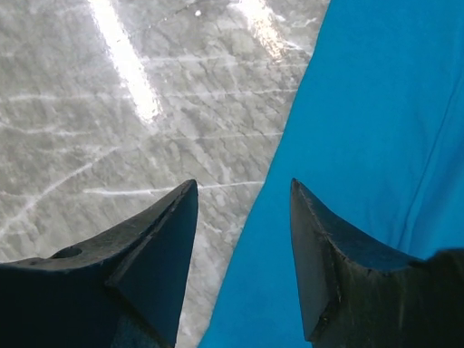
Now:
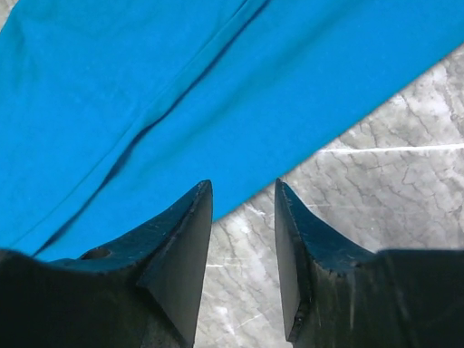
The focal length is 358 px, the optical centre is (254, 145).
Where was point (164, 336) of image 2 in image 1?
on the gripper
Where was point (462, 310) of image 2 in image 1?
on the gripper
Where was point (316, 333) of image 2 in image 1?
on the gripper
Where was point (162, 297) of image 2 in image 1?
on the gripper
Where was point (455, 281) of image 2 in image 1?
on the gripper
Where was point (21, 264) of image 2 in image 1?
on the gripper
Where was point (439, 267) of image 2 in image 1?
on the gripper
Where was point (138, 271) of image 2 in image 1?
on the gripper
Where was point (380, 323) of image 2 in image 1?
on the gripper
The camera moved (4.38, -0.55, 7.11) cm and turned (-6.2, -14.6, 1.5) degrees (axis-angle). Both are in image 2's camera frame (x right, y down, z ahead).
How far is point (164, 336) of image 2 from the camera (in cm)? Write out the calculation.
In image 1: it moves with the camera, so can't triangulate
Depth by eye ~ 8.0 cm
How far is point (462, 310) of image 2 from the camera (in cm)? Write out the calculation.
In image 1: it moves with the camera, so can't triangulate
Depth by eye ~ 3.0 cm
